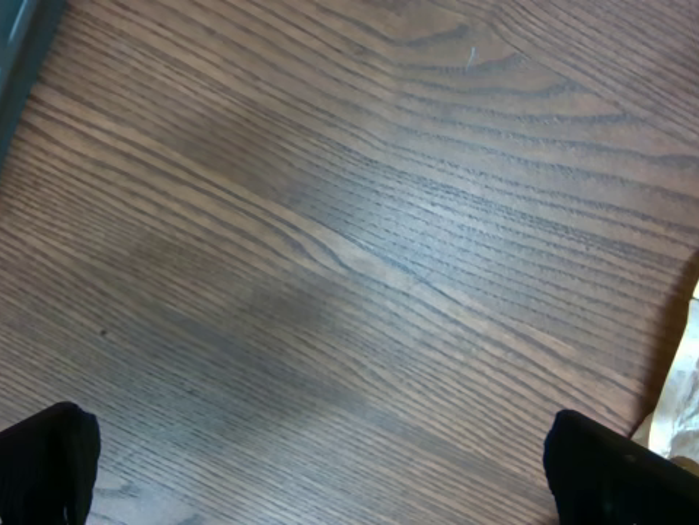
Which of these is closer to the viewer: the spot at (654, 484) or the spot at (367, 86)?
The spot at (654, 484).
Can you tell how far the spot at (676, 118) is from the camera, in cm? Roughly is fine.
About 26cm.
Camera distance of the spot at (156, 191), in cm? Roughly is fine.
About 23cm.
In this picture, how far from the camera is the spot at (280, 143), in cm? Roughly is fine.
About 23cm.
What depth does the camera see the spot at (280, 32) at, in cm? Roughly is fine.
About 23cm.
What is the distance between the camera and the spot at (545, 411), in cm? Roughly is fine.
About 26cm.
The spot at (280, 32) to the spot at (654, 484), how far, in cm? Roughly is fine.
About 23cm.
